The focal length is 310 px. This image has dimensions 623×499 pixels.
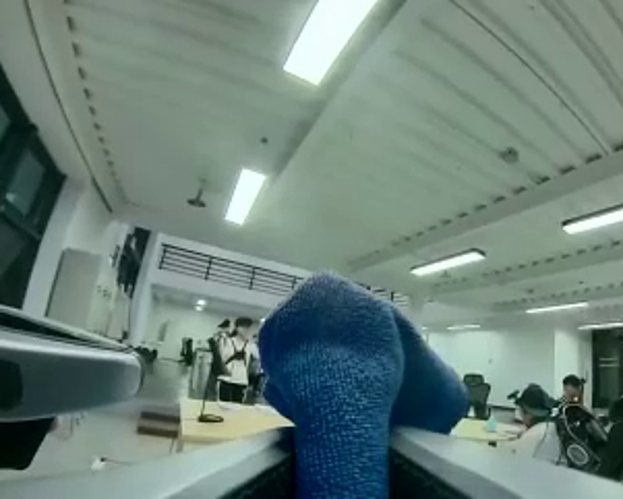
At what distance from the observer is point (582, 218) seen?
1.923 metres

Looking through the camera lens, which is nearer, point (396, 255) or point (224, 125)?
point (224, 125)

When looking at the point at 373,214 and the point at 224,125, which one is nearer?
the point at 224,125

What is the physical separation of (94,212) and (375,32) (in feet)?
11.580

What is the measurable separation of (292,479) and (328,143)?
8.062 feet

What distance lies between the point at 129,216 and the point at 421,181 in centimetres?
369.9

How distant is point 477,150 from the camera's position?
81.31 inches

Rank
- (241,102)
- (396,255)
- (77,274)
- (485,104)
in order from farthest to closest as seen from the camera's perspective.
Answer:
(396,255), (77,274), (241,102), (485,104)

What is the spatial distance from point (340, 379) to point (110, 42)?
242.1 cm

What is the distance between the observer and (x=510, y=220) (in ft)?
8.269

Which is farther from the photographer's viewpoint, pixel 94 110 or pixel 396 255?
pixel 396 255

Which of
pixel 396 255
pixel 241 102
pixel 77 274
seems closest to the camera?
pixel 241 102

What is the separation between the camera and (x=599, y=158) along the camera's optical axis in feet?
5.585

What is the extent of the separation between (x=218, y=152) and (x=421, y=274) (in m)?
2.876

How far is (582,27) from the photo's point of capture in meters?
0.998

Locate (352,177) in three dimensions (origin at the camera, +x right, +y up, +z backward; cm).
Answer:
(36.3, 65.4, -274.4)

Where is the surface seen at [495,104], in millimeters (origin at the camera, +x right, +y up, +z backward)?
(1109, 921, -1635)

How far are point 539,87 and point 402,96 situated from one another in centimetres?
82.3

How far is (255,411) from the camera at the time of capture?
2209mm

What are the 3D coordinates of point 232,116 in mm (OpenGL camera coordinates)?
(-591, 977, -2223)

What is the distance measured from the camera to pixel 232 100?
206.0cm

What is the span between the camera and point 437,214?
307.1 centimetres

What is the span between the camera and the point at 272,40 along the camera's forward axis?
1.561 metres
